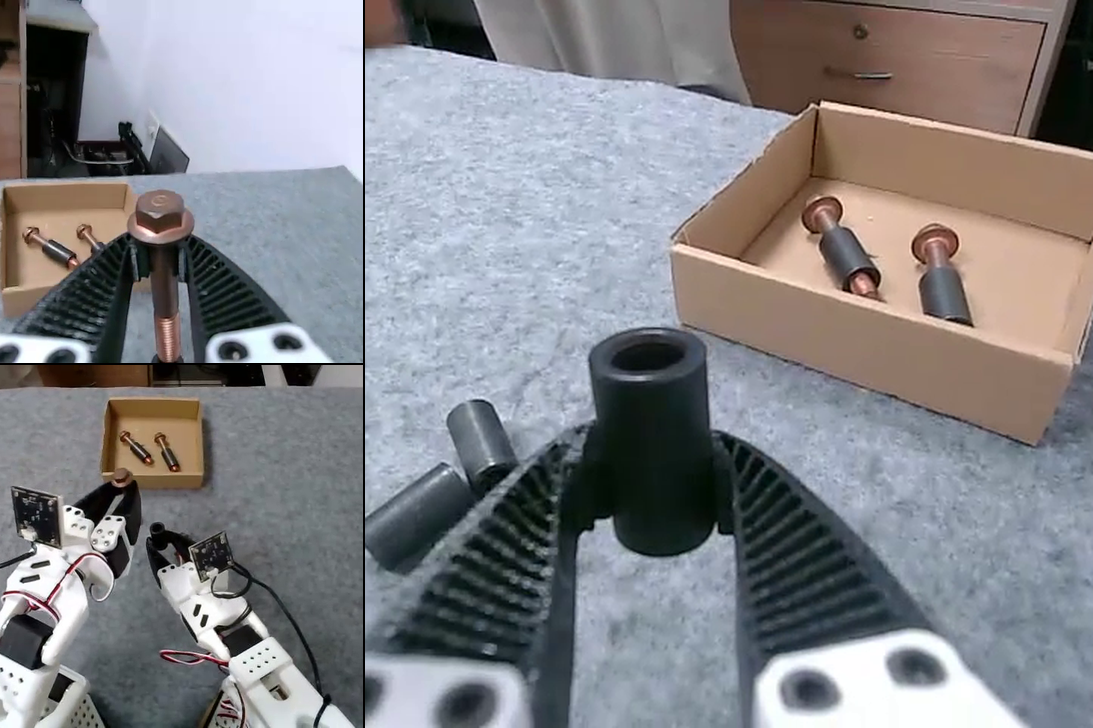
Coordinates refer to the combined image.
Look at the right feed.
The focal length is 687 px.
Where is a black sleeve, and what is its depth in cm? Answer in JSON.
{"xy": [650, 442], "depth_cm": 11.6}
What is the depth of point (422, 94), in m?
0.497
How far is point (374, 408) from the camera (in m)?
0.271
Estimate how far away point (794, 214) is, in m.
0.355
